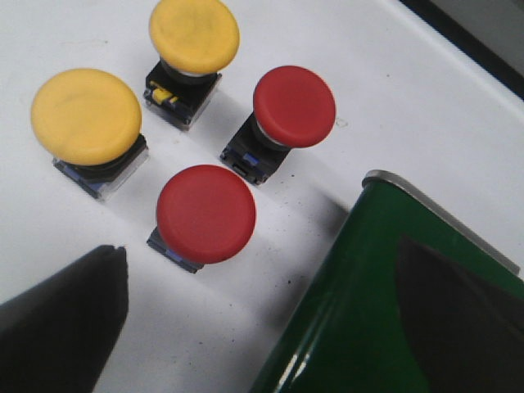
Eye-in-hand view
The side of the image the red button near <206, 213> must move toward to reach the yellow button near <86, 115> is the left.
The vertical direction in the image that takes the gripper away from the yellow button near <86, 115> is down.
